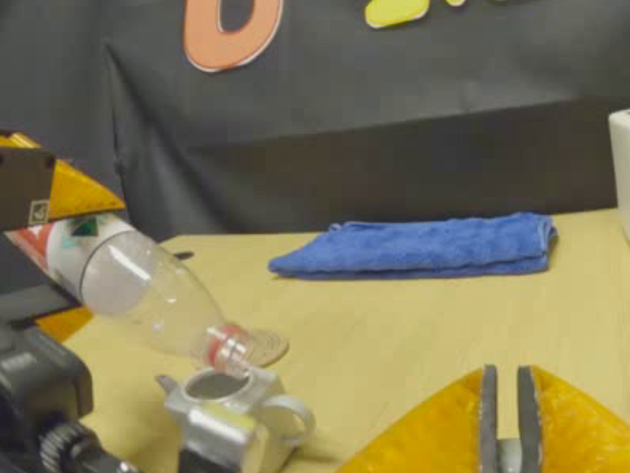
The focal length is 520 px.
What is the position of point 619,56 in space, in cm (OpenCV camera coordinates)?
(38.4, -26.3, 53.0)

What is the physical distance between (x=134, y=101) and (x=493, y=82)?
0.89 meters

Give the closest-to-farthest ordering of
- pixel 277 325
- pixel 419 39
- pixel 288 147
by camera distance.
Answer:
pixel 277 325, pixel 419 39, pixel 288 147

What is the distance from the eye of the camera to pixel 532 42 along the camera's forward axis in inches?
23.90

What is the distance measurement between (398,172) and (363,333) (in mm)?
396

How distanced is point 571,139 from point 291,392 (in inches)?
20.51

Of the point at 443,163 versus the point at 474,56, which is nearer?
the point at 474,56

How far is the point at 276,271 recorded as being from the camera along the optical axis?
2.293 feet

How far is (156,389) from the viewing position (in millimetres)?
436

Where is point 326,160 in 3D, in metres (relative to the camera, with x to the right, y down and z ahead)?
(0.019, -0.146, 0.868)

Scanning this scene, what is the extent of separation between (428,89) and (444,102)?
1.43 inches

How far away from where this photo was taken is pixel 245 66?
953 millimetres

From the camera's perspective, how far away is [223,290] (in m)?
0.69

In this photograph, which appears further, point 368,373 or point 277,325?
point 277,325

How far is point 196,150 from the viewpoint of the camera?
3.480ft

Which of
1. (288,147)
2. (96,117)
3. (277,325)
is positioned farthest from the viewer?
(96,117)

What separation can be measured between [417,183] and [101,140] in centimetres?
86.2

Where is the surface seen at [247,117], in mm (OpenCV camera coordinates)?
(-139, -249, 960)

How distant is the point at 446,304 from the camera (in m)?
0.50

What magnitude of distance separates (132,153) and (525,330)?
3.493 ft

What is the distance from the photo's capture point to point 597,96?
569mm

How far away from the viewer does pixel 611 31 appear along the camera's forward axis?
0.52 metres

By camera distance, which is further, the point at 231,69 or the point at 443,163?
the point at 231,69
